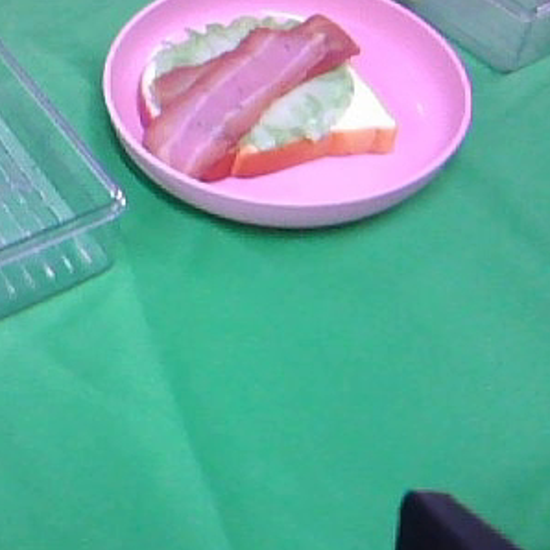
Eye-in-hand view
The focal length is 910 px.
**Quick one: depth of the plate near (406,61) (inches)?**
22.1 in from the camera.

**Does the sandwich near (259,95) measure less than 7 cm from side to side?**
No.

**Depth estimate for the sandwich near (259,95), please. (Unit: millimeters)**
Roughly 515 mm.

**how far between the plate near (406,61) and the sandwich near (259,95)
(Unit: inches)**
I'd say 4.4 in.

